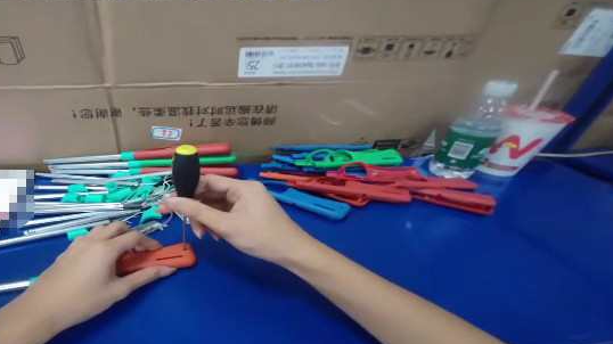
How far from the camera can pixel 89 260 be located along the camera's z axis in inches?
10.28

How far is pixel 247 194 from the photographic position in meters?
0.30

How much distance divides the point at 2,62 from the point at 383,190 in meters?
0.52

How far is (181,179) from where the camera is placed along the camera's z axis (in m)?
0.29

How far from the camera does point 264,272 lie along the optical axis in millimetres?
382

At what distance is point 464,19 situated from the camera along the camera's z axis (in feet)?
1.79

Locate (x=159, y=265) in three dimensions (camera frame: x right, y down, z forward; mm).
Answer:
(-139, 120, 325)

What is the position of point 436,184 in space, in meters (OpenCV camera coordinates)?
(0.173, 0.023, 0.587)

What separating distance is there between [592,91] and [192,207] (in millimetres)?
721

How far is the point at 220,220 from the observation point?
292 mm

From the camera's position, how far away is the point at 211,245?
1.240 feet

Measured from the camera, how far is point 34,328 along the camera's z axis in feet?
0.70

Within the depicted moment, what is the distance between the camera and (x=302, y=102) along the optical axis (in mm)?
545

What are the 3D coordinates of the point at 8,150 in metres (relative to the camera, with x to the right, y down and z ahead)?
(-0.413, -0.041, 0.425)

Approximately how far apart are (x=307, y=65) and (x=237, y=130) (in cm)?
14.9
